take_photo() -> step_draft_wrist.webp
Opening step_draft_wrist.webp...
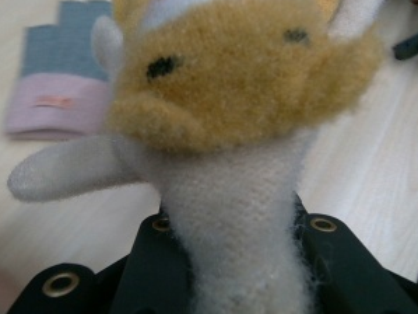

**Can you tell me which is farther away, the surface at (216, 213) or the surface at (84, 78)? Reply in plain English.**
I think the surface at (84, 78).

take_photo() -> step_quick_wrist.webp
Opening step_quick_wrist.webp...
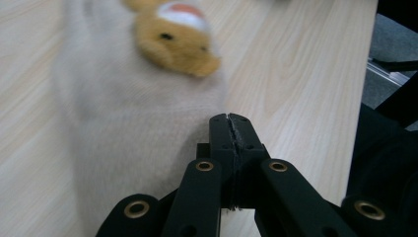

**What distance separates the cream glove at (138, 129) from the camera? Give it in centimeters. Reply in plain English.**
The depth is 12cm.

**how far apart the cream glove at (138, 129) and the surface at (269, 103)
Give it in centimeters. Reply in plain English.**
Looks like 10cm.

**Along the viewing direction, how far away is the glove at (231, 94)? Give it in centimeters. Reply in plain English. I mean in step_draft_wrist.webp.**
That's 7cm.

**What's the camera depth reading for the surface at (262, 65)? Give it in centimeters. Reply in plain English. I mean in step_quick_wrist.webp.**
Close to 18cm.

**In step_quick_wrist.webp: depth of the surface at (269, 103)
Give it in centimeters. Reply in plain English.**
16cm from the camera.

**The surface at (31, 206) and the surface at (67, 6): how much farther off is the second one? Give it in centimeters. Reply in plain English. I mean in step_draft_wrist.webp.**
Just about 8cm.

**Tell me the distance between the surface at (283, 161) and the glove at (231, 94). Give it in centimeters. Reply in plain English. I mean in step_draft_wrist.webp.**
About 2cm.

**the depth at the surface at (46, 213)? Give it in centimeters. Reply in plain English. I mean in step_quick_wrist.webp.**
Its depth is about 11cm.

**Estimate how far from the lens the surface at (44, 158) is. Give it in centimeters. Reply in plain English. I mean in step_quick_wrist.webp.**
Its depth is about 12cm.

